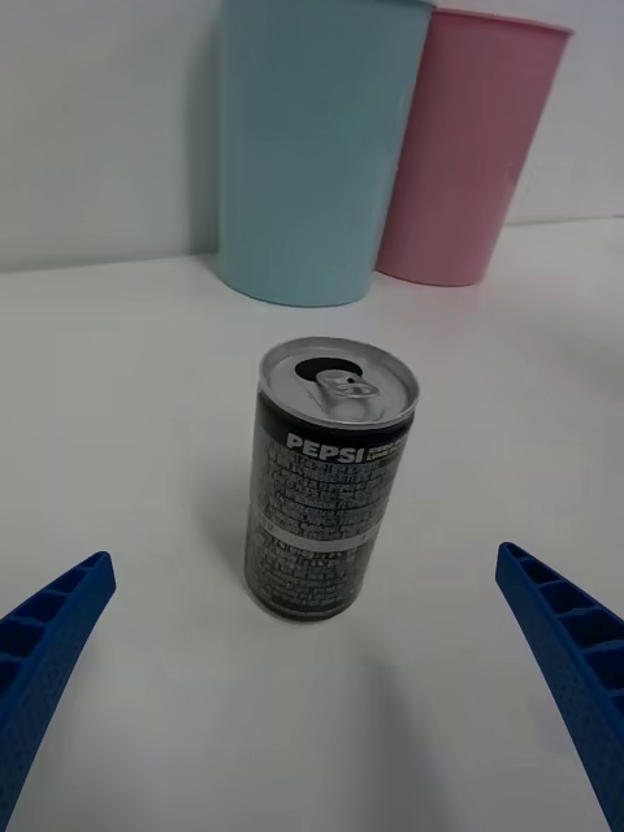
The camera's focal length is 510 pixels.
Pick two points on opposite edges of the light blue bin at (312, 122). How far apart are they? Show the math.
True size ≈ 14.1 cm
Opposite edges: (221, 151), (398, 153)
Size in pixels = √((398 − 221)² + (153 − 151)²) = 177 px
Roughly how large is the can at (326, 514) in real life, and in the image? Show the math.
True size ≈ 10.9 cm
Opposite edges: (316, 618), (343, 340)
Size in pixels = √((343 − 316)² + (618 − 340)²) = 279 px
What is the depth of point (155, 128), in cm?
44.3
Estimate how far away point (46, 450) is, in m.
0.271
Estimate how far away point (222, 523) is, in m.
0.242
